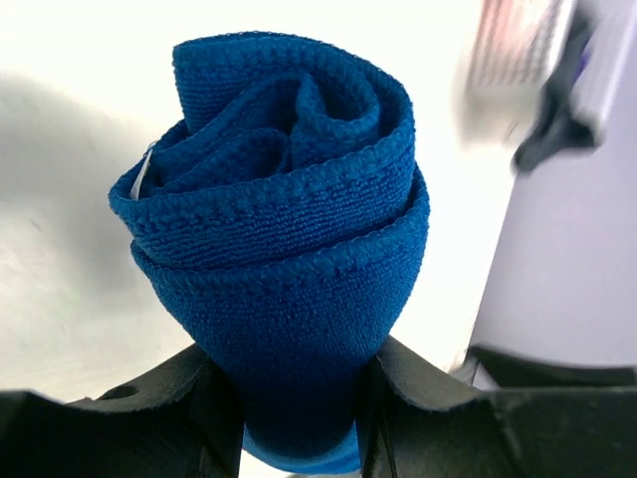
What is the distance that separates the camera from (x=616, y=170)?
0.660m

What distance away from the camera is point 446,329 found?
66.0 cm

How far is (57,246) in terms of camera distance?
0.210 metres

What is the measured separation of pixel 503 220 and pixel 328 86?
0.733 meters

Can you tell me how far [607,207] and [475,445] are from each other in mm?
799

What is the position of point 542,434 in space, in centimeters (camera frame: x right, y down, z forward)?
(1.8, 1.6, 3.1)

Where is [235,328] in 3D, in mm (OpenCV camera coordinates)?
(-17, 16, 74)

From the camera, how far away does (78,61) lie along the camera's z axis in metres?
0.196

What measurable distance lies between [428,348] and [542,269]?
301mm

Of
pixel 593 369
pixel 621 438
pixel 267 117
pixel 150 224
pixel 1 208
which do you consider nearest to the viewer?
pixel 621 438

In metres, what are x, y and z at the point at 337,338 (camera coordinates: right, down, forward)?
(0.003, 0.020, 0.080)

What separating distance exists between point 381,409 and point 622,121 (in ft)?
2.631

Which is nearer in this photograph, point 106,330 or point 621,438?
point 621,438

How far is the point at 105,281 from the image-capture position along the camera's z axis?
23.3 centimetres

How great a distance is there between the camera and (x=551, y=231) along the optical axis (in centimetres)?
72.7

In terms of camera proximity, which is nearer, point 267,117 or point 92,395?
point 267,117

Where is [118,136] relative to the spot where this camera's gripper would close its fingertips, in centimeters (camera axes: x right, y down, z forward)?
(-10.9, -8.4, 7.0)

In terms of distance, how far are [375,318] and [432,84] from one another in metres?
0.421

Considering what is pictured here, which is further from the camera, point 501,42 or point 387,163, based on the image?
point 501,42

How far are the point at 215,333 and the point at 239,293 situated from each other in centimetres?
1.3

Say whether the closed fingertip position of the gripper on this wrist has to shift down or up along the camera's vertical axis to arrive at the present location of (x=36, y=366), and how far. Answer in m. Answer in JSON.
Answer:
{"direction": "down", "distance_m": 0.046}

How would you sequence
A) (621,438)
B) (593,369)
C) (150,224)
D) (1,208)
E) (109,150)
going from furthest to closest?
(593,369) > (109,150) > (1,208) > (150,224) > (621,438)

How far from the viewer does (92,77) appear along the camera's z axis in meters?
0.202

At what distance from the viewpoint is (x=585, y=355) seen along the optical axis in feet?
2.307

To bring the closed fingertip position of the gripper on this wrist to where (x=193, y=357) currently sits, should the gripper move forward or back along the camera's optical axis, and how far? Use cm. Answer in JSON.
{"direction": "back", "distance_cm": 5.7}

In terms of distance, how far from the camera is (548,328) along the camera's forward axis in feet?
2.425

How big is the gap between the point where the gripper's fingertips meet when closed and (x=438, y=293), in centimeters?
48.7
